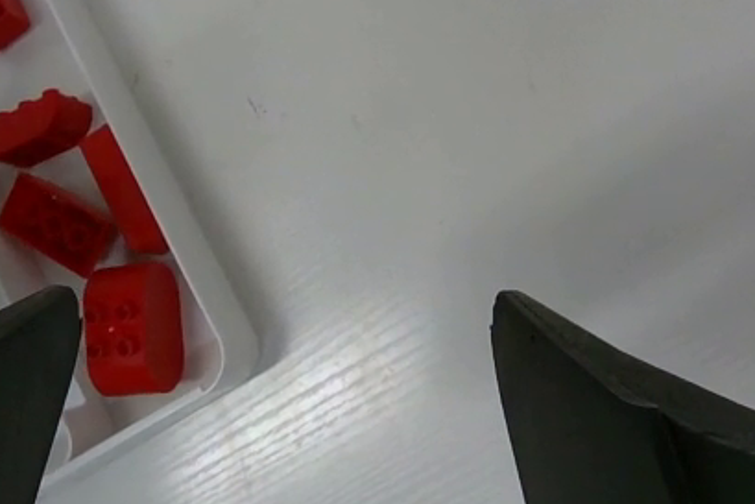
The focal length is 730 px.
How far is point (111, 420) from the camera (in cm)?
37.0
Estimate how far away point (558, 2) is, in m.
0.327
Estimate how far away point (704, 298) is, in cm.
29.7
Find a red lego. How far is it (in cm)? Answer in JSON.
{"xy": [131, 301], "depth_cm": 33.6}
